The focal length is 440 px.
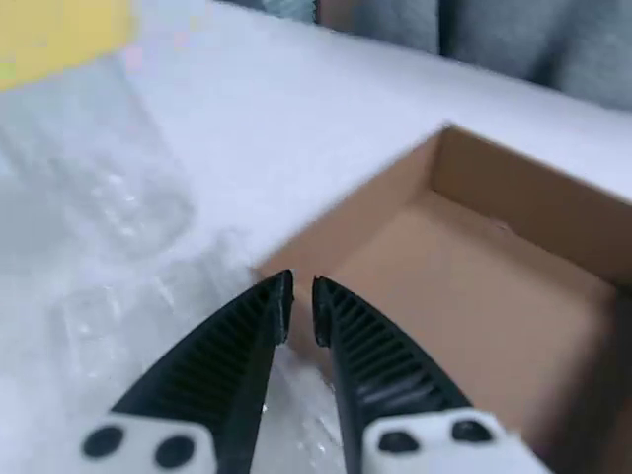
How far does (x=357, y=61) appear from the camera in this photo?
45.8 cm

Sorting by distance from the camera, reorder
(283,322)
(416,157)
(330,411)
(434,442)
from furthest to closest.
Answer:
1. (416,157)
2. (330,411)
3. (283,322)
4. (434,442)

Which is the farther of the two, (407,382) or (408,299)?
(408,299)

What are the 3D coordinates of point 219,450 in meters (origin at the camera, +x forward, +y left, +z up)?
(0.076, 0.018, -0.036)

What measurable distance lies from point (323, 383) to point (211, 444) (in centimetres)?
14.8

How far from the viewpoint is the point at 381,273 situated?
265 millimetres

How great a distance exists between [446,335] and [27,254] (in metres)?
0.258

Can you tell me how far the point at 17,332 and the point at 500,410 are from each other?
0.253 metres

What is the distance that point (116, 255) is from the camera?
0.280 m

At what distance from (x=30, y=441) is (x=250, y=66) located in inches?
14.49

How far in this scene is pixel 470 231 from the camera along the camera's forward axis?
289 mm

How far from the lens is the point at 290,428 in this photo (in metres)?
0.203

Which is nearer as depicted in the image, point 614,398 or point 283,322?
point 283,322

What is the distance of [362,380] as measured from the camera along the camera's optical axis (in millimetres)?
92

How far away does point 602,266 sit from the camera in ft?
0.843

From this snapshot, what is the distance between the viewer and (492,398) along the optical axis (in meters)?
0.211

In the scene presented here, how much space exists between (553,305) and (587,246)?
0.041m

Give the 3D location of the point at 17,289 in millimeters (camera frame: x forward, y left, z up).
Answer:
(262, 181, -31)

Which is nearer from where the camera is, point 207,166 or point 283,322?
point 283,322

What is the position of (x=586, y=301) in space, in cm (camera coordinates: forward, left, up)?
(25.0, -14.6, -3.6)

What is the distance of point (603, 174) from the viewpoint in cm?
32.6

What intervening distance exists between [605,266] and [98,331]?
0.286m

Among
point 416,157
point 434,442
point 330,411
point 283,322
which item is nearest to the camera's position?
point 434,442
